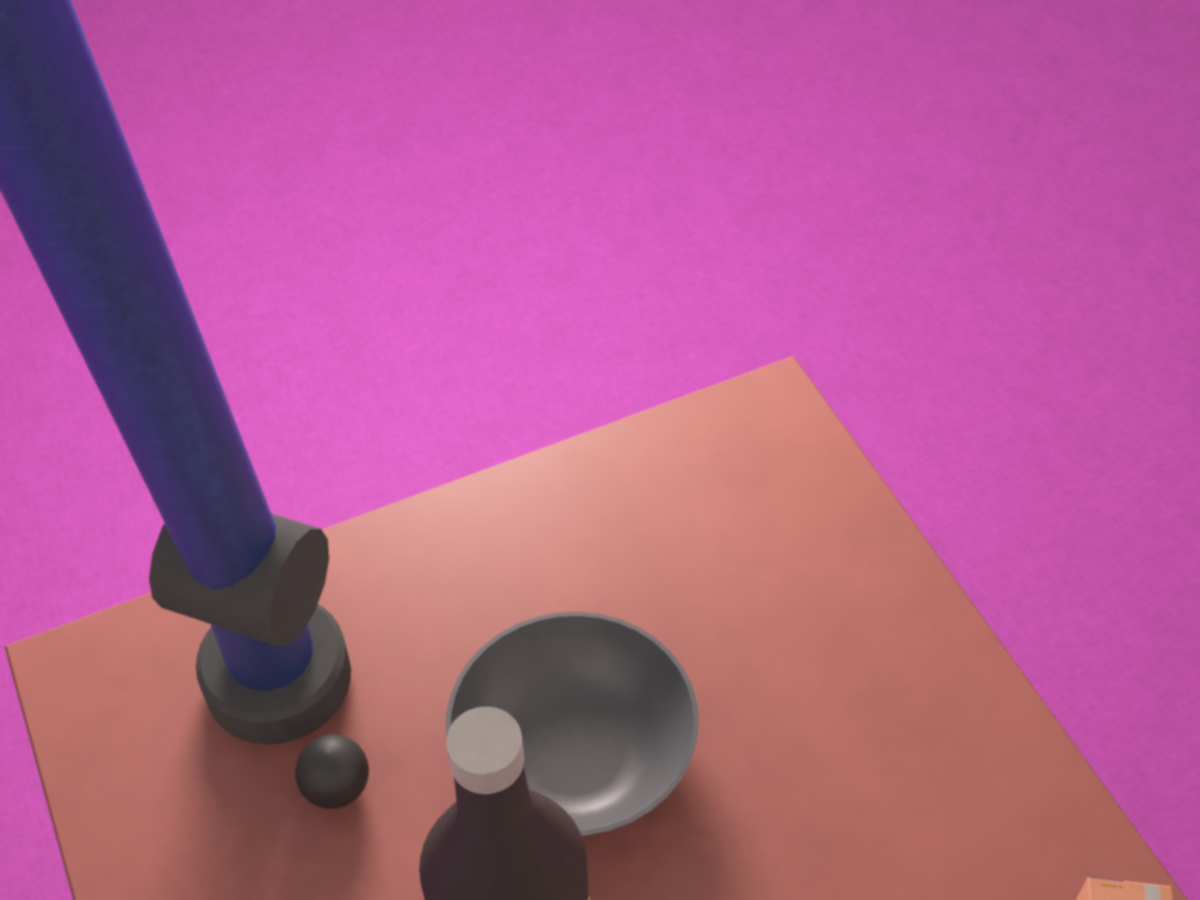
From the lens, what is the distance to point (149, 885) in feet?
3.069

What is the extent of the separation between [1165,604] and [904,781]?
1.070 m

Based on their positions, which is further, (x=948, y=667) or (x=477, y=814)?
(x=948, y=667)

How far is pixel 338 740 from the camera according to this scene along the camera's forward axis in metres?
0.947

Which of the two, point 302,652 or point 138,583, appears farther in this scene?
point 138,583

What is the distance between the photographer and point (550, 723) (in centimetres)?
99.1

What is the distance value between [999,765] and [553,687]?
0.271 metres

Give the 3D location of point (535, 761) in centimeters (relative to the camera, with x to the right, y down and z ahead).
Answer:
(-3.8, 18.6, 97.6)

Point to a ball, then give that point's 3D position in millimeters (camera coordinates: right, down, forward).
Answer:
[332, 771], at (-152, 183, 934)

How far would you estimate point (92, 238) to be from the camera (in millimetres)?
659

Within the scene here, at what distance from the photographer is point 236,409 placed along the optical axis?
2.137m

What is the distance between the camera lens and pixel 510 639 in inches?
39.01

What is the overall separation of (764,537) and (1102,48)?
5.816ft

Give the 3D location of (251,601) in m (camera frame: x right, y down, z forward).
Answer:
(-0.188, 0.082, 0.883)

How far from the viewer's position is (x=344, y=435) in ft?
6.909

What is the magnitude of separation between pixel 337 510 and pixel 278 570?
3.810 feet

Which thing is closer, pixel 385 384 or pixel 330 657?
pixel 330 657

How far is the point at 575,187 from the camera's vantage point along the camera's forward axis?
239.0cm
